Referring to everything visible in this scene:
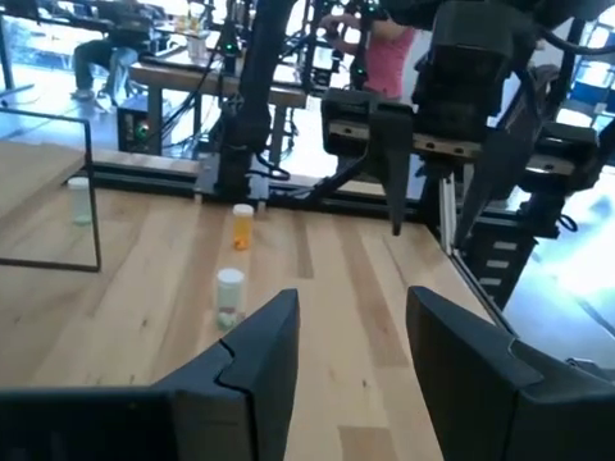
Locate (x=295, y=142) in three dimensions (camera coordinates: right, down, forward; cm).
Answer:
(-9.7, -72.1, 342.6)

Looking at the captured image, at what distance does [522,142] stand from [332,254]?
39.3cm

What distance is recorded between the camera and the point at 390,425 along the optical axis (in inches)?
14.54

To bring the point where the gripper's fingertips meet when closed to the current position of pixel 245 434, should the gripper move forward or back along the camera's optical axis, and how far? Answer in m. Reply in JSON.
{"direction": "back", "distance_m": 0.053}

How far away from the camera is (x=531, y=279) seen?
2.51 m

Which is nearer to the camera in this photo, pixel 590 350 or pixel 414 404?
pixel 414 404

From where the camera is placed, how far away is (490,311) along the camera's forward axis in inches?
21.97

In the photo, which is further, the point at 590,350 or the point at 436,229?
the point at 590,350

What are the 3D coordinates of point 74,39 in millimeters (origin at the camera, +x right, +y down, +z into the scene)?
(-2058, -1697, 3692)

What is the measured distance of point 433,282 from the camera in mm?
605

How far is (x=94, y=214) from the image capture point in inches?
18.59

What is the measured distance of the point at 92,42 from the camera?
144.87 inches

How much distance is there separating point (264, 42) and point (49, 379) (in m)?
0.48

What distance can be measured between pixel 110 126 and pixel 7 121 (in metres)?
0.78

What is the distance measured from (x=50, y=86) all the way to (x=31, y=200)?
4376 mm

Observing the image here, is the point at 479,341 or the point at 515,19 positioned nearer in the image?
the point at 479,341

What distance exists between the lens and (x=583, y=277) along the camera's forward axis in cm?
264.5

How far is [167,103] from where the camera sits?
197.8cm

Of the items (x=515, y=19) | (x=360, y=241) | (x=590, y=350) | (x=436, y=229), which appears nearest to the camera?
(x=515, y=19)

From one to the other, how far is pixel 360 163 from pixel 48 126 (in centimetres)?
377.6

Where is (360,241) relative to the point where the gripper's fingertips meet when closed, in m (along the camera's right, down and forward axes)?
(0.076, -0.002, 0.576)

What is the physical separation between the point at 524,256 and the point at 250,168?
1.887ft

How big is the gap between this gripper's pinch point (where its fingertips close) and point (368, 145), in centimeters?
20.9

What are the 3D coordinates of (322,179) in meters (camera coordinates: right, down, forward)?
(0.027, -0.092, 0.760)

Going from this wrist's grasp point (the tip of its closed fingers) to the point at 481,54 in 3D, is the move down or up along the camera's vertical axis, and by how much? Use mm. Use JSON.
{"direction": "up", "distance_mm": 125}

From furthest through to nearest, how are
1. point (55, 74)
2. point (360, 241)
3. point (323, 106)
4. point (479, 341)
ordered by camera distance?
point (55, 74), point (360, 241), point (323, 106), point (479, 341)

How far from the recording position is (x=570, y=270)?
106.09 inches
